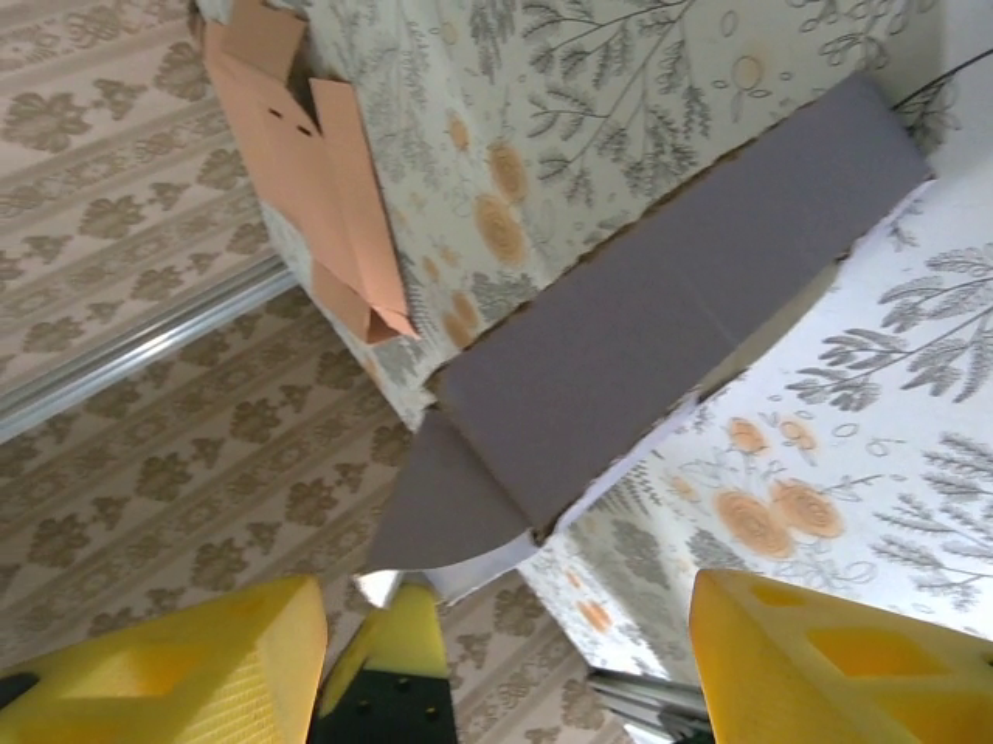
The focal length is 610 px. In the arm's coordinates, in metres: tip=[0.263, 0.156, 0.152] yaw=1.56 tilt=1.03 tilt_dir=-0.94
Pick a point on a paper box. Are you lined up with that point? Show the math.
Paper box: pixel (667, 295)
Going straight down, the gripper lands at: (981, 219)
Error right in the image ~ -0.022 m
Error up in the image ~ 0.016 m (measured in the arm's xy plane; from this camera angle, the point appears below the landing spot)
Image right, in the arm's axes = (cos(yaw), sin(yaw)) = (cos(1.56), sin(1.56)) = (0.011, 1.000)
Image up, in the arm's axes = (-sin(yaw), cos(yaw)) = (-1.000, 0.011)
Move = error right * image right + error up * image up = -0.022 * (0.011, 1.000) + 0.016 * (-1.000, 0.011) = (-0.016, -0.022) m
Goal = tip + move = (0.263, 0.156) + (-0.016, -0.022) = (0.247, 0.134) m
Length of the move = sqrt((-0.016)**2 + (-0.022)**2) = 0.027 m
Lined up (within 0.02 m)? 0.027 >= 0.02, so no
